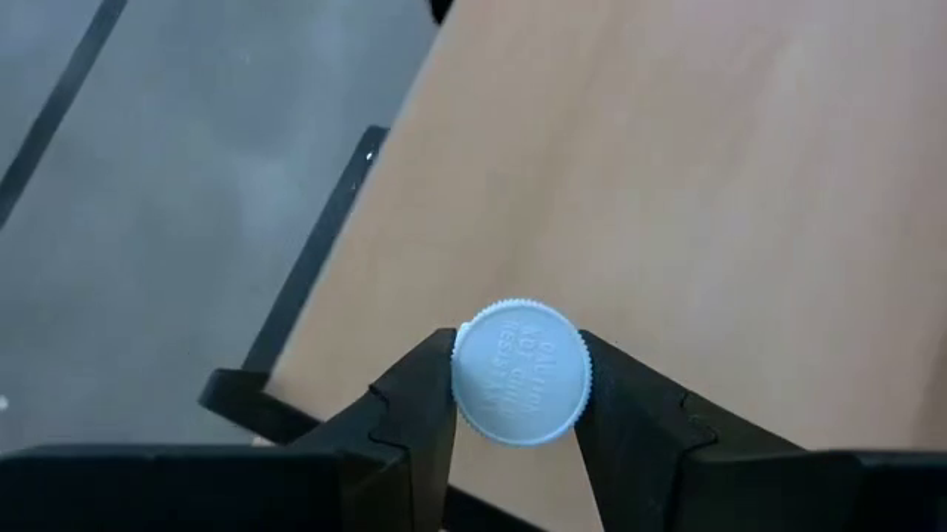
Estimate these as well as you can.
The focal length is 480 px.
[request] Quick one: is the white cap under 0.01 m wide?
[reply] No
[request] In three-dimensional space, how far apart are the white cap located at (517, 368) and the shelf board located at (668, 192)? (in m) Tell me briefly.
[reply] Close to 0.103 m.
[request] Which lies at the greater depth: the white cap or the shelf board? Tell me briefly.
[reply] Farther: the shelf board
